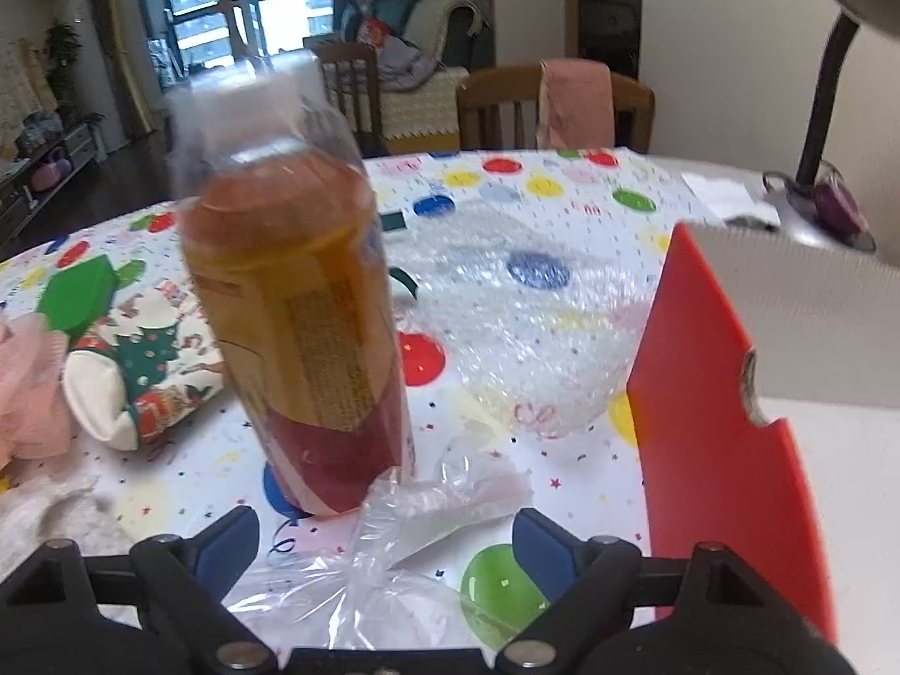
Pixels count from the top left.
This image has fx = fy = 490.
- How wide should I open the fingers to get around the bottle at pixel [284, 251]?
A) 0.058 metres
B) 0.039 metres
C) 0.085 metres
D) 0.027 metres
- A
